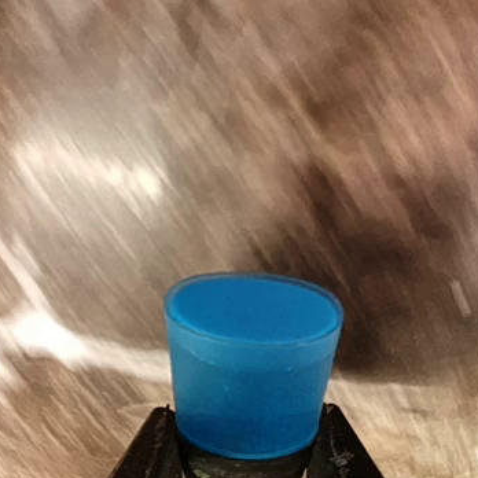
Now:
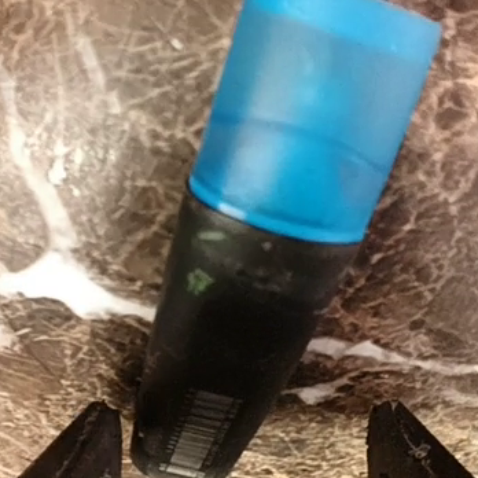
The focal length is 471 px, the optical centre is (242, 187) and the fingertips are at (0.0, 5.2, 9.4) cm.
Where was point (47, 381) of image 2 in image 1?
[50, 409]
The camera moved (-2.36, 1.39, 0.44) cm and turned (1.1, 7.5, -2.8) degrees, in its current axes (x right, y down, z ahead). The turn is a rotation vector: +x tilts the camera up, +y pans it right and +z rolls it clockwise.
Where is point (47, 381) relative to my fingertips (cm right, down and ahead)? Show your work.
In image 1: (50, 409)
Lens distortion: too large to triangulate
Depth by eye ≈ 9.7 cm
Right of the camera ≈ -4.6 cm
Down from the camera ≈ 4.5 cm
From the fingertips = (right, down, depth) - fingertips = (-4.6, 4.5, 9.7) - (0.0, 5.2, 9.4) = (-4.6, -0.7, 0.3) cm
If I closed now, would that point be between the fingertips? maybe
